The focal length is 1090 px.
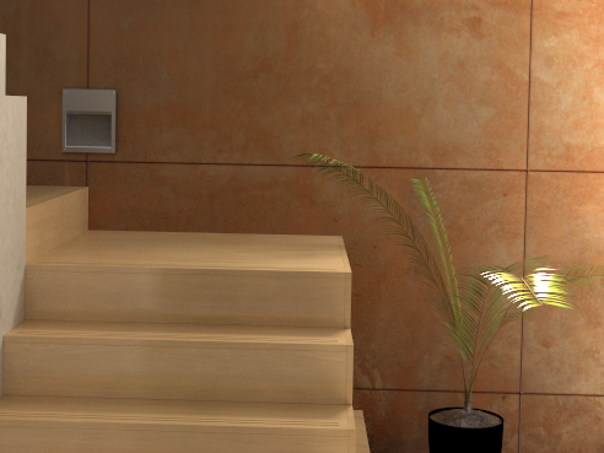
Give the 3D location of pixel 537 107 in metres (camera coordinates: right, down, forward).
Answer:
(0.95, -0.48, 4.43)

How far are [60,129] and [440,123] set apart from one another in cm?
156

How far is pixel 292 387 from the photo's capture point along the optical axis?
3.28 meters

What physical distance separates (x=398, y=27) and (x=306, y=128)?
0.55 meters

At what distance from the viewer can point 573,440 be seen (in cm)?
457

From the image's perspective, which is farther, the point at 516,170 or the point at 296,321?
the point at 516,170

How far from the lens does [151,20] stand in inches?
173

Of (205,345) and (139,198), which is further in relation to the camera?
(139,198)

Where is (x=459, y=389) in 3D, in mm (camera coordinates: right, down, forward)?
(647, 668, 4554)

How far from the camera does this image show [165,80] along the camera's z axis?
442 cm

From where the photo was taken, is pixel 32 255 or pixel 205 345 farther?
pixel 32 255

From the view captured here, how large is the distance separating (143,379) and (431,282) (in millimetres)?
1601

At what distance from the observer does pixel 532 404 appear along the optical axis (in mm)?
4558

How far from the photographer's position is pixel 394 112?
443 cm

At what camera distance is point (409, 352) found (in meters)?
4.54

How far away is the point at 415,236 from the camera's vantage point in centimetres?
412

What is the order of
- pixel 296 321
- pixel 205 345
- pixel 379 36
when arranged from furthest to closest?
pixel 379 36 → pixel 296 321 → pixel 205 345

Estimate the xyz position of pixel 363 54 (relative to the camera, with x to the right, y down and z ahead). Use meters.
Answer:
(0.25, -0.70, 4.41)

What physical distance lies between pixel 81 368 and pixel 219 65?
1606mm

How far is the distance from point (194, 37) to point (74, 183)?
2.57 feet

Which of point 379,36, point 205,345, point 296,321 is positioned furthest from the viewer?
point 379,36

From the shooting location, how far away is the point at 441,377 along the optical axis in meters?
4.55

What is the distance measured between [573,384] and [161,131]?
6.51 feet
